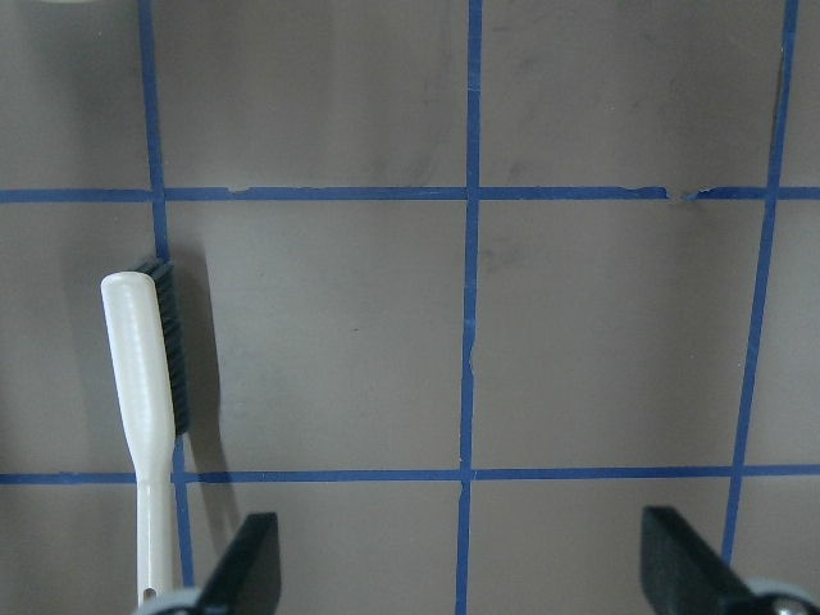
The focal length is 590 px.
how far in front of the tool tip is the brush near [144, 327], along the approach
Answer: 26.6 centimeters
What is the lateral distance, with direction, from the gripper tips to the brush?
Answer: 20.5 centimeters to the left
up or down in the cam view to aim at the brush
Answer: up
